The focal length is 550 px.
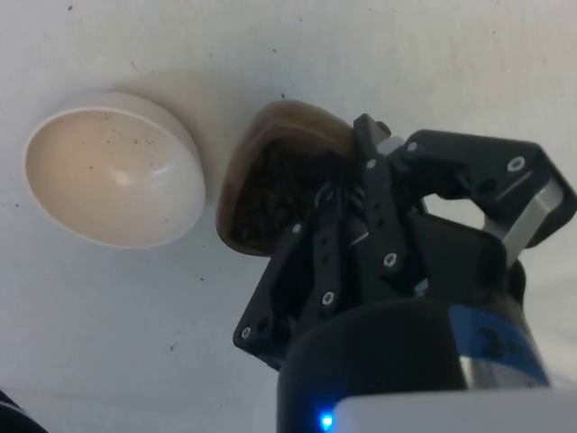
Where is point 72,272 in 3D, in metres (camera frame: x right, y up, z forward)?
(-0.202, -0.043, 0.511)

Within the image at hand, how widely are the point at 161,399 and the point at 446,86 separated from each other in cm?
48.7

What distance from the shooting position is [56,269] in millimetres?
508

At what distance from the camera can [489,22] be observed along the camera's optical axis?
0.348 metres

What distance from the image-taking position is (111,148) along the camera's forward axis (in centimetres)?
41.1

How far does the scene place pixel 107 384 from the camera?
2.094ft

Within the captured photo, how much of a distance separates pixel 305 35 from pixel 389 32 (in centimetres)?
5.4

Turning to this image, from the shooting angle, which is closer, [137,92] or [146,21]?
[146,21]

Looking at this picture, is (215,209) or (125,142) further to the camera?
(215,209)

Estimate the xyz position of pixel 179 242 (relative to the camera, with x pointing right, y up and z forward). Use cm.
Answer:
(-9.7, -1.4, 48.2)

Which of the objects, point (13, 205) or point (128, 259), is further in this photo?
point (128, 259)

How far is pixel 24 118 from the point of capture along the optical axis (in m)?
0.401

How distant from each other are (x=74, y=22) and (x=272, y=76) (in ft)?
0.428

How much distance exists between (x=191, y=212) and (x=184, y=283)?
144 mm

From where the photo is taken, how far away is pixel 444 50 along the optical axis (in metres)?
0.361

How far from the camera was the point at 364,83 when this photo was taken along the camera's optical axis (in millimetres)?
377

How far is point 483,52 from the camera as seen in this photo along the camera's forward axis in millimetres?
361

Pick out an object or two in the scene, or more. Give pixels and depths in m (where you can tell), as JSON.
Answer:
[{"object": "bowl", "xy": [112, 170], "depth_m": 0.420}, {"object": "cup", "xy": [284, 144]}]
